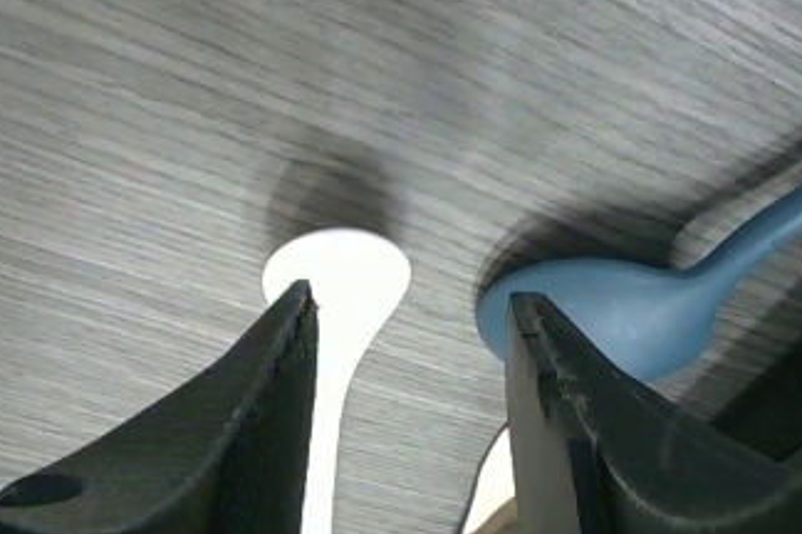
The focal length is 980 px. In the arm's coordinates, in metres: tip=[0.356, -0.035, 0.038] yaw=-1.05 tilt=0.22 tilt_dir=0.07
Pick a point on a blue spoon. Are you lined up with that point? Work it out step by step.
Blue spoon: at (649, 317)
Spot straight below the gripper: (405, 198)
Gap right in the image ≈ 0.042 m
Gap up in the image ≈ -0.017 m
Image right, in the arm's axes = (cos(yaw), sin(yaw)) = (cos(-1.05), sin(-1.05)) = (0.498, -0.867)
Image up, in the arm's axes = (-sin(yaw), cos(yaw)) = (0.867, 0.498)
Move = gap right × image right + gap up × image up = 0.042 × (0.498, -0.867) + (-0.017) × (0.867, 0.498) = (0.006, -0.045) m
New position = tip + move = (0.356, -0.035) + (0.006, -0.045) = (0.362, -0.080) m
Length of the move = √(0.006² + (-0.045)²) = 0.045 m
Lined up (within 0.02 m)? 0.045 ≥ 0.02, so no
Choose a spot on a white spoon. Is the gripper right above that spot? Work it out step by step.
White spoon: at (357, 273)
Spot straight below the gripper: (405, 198)
Gap right in the image ≈ -0.009 m
Gap up in the image ≈ -0.010 m
Image right, in the arm's axes = (cos(yaw), sin(yaw)) = (cos(-1.05), sin(-1.05)) = (0.498, -0.867)
Image up, in the arm's axes = (-sin(yaw), cos(yaw)) = (0.867, 0.498)
Move = gap right × image right + gap up × image up = -0.009 × (0.498, -0.867) + (-0.010) × (0.867, 0.498) = (-0.013, 0.003) m
New position = tip + move = (0.356, -0.035) + (-0.013, 0.003) = (0.343, -0.032) m
Length of the move = √((-0.013)² + 0.003²) = 0.013 m
Lined up (within 0.02 m)? 0.013 < 0.02, so yes
